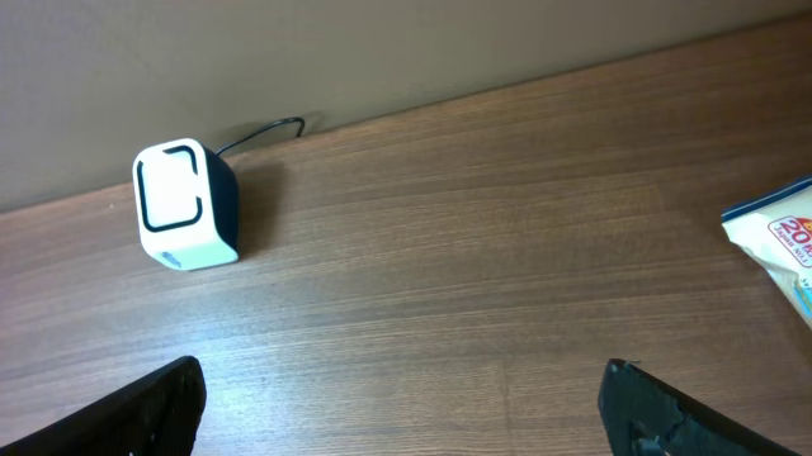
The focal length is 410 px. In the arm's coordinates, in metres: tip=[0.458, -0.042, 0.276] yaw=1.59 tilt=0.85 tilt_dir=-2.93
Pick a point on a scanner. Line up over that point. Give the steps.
Scanner: pixel (187, 205)
Spot straight below the gripper: (473, 394)
Gap right in the image: about -0.274 m
Gap up in the image: about 0.176 m
Image right, in the arm's axes = (cos(yaw), sin(yaw)) = (cos(1.59), sin(1.59)) = (-0.019, 1.000)
Image up, in the arm's axes = (-sin(yaw), cos(yaw)) = (-1.000, -0.019)
Move = gap right * image right + gap up * image up = -0.274 * (-0.019, 1.000) + 0.176 * (-1.000, -0.019) = (-0.171, -0.277) m
Target = tip + move = (0.458, -0.042) + (-0.171, -0.277) = (0.287, -0.319) m
Distance to move = sqrt((-0.171)^2 + (-0.277)^2) = 0.326 m
Lined up to begin with (within 0.02 m)? 0.326 >= 0.02, so no
